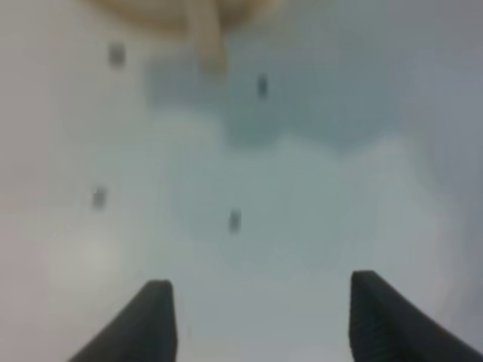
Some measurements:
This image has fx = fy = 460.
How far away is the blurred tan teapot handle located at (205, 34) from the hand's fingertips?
0.137 m.
